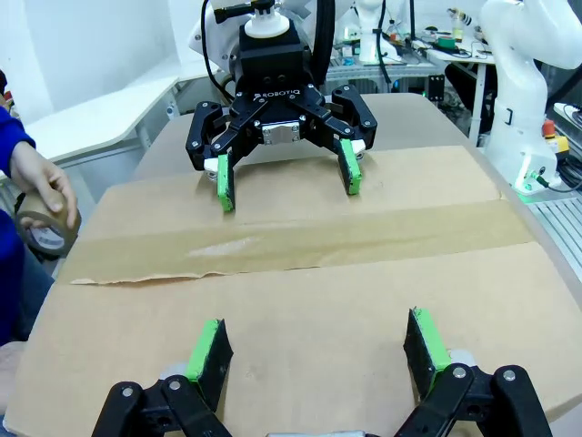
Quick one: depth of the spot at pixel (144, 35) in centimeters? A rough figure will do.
207
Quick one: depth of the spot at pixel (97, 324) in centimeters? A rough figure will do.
17
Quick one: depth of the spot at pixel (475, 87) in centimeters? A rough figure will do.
156
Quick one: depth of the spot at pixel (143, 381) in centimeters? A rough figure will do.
13
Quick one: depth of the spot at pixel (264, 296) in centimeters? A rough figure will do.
18
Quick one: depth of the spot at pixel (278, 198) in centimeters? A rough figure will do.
25
